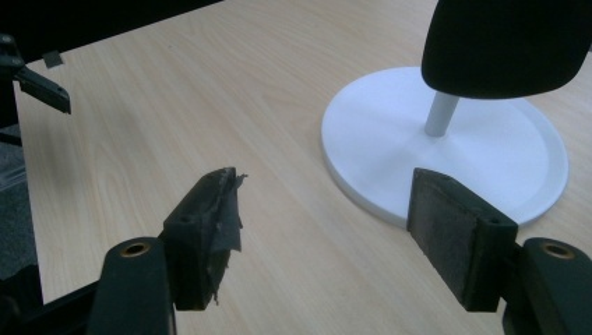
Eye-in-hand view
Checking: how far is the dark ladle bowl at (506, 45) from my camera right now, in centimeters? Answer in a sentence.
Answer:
The estimated depth of the dark ladle bowl at (506, 45) from the camera is 15.1 centimeters.
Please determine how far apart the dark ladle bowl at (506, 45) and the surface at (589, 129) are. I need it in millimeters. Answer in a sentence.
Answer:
In the real scene, the dark ladle bowl at (506, 45) and the surface at (589, 129) are separated by 223 millimeters, point to point.
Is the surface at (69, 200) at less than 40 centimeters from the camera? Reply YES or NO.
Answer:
YES
